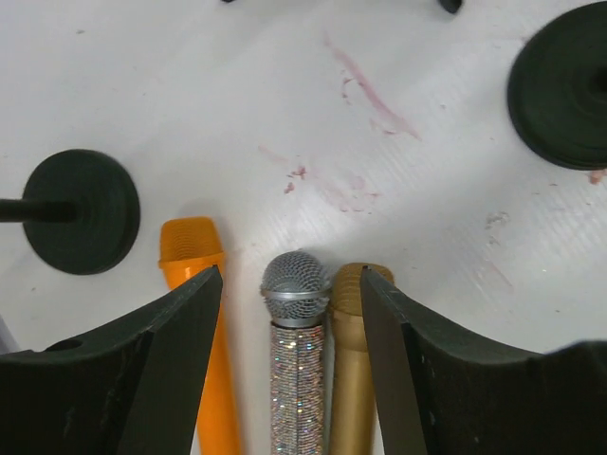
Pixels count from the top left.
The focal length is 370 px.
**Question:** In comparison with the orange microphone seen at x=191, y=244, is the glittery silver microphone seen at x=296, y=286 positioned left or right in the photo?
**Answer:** Right.

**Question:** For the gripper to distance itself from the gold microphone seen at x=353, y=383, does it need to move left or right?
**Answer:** Left.

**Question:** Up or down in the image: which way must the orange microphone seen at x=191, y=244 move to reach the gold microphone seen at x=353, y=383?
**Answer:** Down.

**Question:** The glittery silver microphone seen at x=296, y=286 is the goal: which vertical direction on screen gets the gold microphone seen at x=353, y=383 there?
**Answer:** Up.

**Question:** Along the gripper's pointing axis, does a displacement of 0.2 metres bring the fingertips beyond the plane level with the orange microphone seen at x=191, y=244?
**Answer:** Yes.

